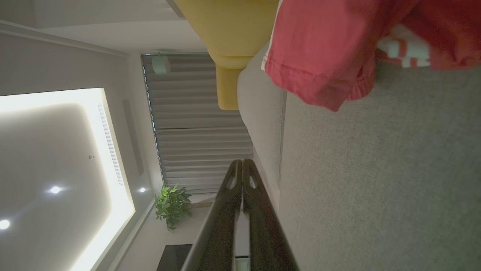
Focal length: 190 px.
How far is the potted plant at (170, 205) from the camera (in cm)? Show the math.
Real size ≈ 71.6 cm
Edges: (156, 217), (186, 193)
Apparent size = √((186 − 156)² + (217 − 193)²) = 38 px
Distance = focal length × real size ÷ apparent size = 190 × 71.6 ÷ 38 = 358.0 cm
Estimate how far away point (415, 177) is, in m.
0.114
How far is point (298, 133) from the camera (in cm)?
29.8
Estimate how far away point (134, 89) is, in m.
3.469
